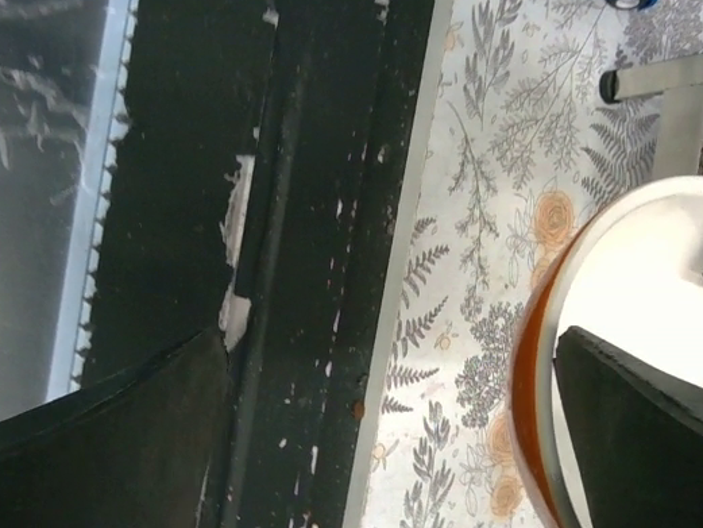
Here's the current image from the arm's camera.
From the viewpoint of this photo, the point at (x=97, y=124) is 24.2cm away.
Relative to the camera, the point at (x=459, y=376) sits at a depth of 35.3cm.
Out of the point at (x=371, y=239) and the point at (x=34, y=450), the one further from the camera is the point at (x=371, y=239).
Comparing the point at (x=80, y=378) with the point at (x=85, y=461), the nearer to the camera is the point at (x=85, y=461).
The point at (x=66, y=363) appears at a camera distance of 24.4cm.
